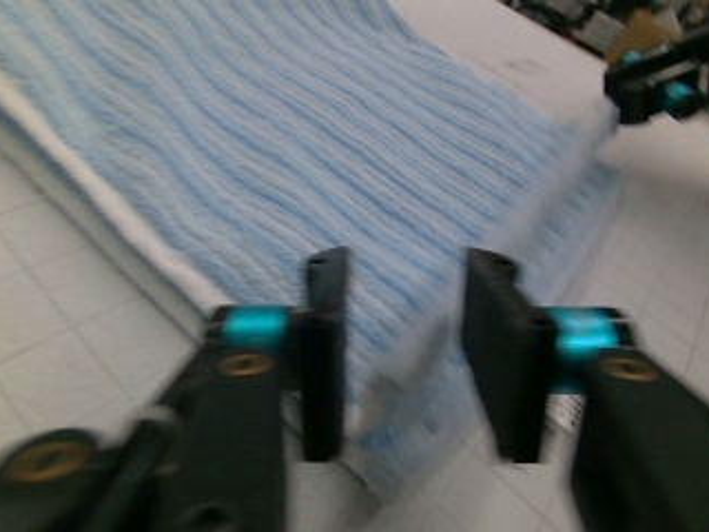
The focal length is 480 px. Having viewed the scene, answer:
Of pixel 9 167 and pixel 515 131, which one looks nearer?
pixel 9 167

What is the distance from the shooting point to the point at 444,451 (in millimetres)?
122

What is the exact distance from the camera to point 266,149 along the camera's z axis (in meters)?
0.203

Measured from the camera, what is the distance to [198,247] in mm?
156

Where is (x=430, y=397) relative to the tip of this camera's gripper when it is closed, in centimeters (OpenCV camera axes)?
(1.0, 2.8, 1.7)

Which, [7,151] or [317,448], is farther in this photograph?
[7,151]

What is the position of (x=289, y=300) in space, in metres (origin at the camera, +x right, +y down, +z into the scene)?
(-0.019, 0.010, 0.144)

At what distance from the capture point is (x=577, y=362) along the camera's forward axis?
75 millimetres

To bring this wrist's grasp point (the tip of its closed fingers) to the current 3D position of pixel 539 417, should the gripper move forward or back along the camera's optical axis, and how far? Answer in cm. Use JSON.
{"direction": "back", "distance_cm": 3.7}

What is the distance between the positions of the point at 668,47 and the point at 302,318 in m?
0.287

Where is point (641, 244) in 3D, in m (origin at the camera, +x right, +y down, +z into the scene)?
(0.150, -0.011, 0.248)

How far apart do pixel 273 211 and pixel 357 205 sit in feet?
0.117

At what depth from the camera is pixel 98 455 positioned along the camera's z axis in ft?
0.170

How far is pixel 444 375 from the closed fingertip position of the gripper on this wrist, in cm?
4.1

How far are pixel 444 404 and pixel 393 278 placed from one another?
0.052 meters

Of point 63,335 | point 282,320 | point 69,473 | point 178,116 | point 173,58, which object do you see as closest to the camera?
point 69,473

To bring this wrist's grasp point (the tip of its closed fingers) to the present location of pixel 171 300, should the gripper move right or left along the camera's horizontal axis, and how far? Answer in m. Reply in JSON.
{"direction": "left", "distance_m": 0.064}

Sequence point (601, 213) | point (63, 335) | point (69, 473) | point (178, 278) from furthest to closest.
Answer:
point (601, 213) > point (178, 278) > point (63, 335) > point (69, 473)

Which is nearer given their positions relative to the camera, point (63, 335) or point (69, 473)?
point (69, 473)

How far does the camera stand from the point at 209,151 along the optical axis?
0.190 metres

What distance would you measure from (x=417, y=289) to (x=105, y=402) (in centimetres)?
10.0

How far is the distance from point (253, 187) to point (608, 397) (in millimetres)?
150

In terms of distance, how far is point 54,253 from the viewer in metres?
0.138

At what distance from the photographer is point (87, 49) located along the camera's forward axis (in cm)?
21.3

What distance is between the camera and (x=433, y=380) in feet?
0.449

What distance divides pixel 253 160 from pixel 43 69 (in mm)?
91

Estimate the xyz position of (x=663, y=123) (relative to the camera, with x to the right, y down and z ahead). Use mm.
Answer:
(266, -123, 408)
